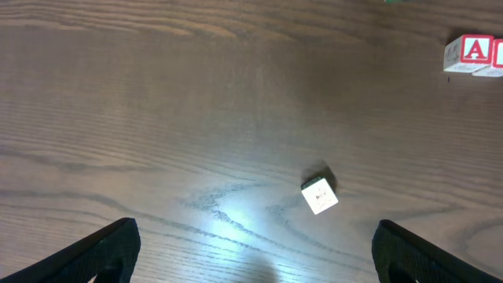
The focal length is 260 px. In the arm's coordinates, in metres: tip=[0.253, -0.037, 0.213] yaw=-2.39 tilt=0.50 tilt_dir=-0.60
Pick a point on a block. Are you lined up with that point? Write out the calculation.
Block: pixel (468, 51)
Spot straight below the gripper: (274, 175)
Offset right in the image ≈ 0.202 m
Offset up in the image ≈ 0.136 m
Image right, in the arm's axes = (cos(yaw), sin(yaw)) = (cos(-2.39), sin(-2.39)) = (-0.731, -0.683)
Image up, in the arm's axes = (-sin(yaw), cos(yaw)) = (0.683, -0.731)
Move = offset right × image right + offset up × image up = 0.202 × (-0.731, -0.683) + 0.136 × (0.683, -0.731) = (-0.055, -0.237) m
Goal = tip + move = (0.253, -0.037) + (-0.055, -0.237) = (0.198, -0.274) m
Length of the move = √((-0.055)² + (-0.237)²) = 0.243 m
Lined up (within 0.02 m)? 0.243 ≥ 0.02, so no
